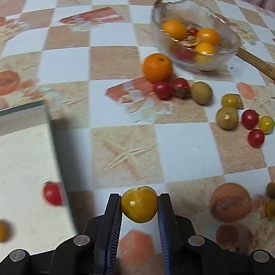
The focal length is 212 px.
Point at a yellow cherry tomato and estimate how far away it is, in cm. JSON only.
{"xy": [139, 205], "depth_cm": 10.6}
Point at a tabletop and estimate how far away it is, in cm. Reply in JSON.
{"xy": [123, 103], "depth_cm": 22.8}
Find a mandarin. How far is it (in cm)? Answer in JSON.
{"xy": [157, 67], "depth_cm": 22.4}
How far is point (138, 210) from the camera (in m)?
0.106
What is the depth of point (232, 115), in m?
0.215
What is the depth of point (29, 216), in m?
0.162
